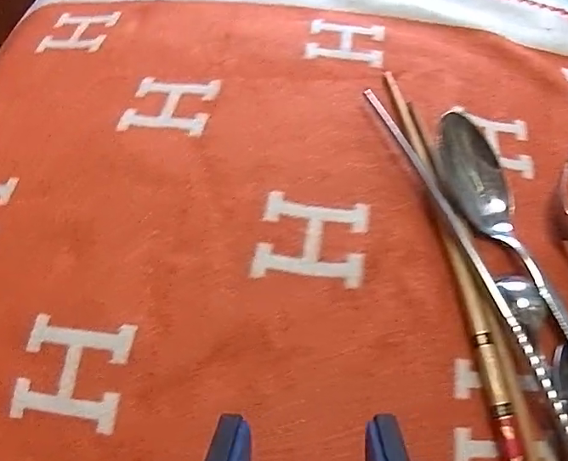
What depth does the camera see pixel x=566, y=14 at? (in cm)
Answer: Roughly 36.3 centimeters.
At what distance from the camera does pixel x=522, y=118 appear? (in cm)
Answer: Roughly 28.3 centimeters.
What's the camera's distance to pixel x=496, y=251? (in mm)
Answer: Roughly 229 millimeters.
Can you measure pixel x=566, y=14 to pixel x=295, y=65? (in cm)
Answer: Roughly 25.1 centimeters.
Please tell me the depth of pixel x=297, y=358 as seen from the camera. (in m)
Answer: Roughly 0.197 meters.
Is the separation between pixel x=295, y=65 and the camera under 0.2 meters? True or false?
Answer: False.
